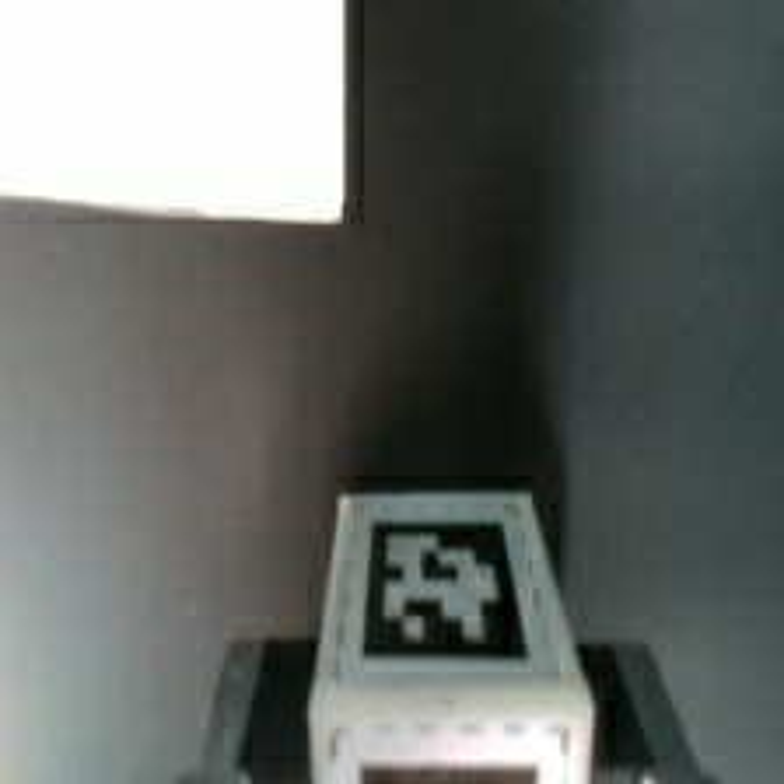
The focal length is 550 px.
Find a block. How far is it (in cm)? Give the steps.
Pixel: (446, 656)
Opposite edges: (320, 638), (572, 638)
Span in the image = 572 − 320 = 252 px
Actual span ≈ 2.8 cm
Depth = focal length × actual span / span in the image = 550 × 2.8 / 252 = 6.1 cm
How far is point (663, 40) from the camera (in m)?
0.077
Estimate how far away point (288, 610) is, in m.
0.094
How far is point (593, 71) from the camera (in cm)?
7.8
